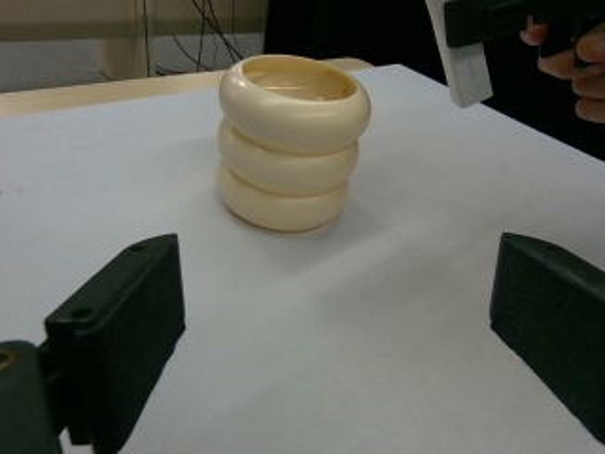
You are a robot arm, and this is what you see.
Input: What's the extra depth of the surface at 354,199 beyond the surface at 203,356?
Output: approx. 0.140 metres
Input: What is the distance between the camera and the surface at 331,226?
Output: approx. 0.326 metres
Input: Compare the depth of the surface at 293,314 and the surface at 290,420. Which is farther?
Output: the surface at 293,314
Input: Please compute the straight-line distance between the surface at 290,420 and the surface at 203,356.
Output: approx. 0.057 metres
